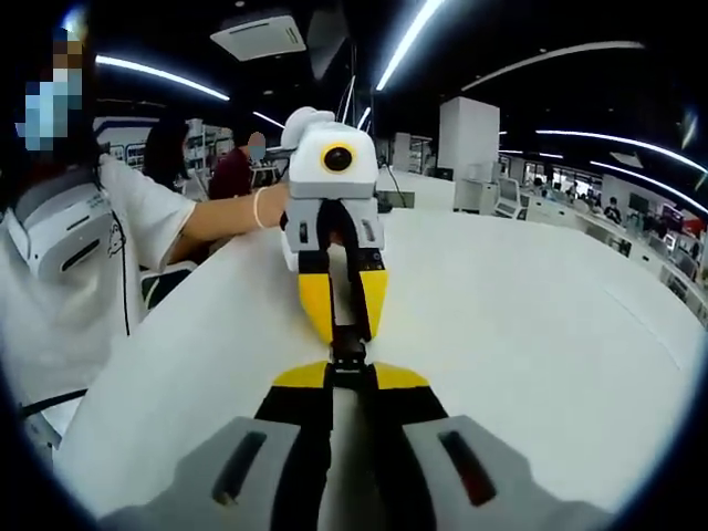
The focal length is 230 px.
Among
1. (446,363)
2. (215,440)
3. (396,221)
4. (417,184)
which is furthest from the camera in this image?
(417,184)

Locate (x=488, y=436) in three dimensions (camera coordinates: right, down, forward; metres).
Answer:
(0.039, 0.050, 0.045)

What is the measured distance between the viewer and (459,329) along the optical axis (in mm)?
157

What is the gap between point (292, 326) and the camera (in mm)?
161

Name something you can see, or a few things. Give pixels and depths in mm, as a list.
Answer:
- black buckle (349,352): 127 mm

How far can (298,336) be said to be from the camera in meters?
0.152

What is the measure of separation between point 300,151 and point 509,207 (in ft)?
10.590

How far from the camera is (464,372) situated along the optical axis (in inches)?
4.69

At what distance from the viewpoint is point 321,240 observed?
0.577 ft

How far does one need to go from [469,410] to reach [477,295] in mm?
129

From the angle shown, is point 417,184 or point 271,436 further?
point 417,184

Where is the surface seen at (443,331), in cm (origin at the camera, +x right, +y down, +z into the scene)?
(6.5, 4.9, 15.6)

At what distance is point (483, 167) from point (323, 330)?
4599 mm

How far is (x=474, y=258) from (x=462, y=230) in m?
0.144

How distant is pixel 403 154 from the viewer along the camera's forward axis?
5056 millimetres

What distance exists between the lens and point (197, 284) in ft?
0.675

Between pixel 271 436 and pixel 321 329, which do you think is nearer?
pixel 271 436

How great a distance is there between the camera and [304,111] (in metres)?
0.178
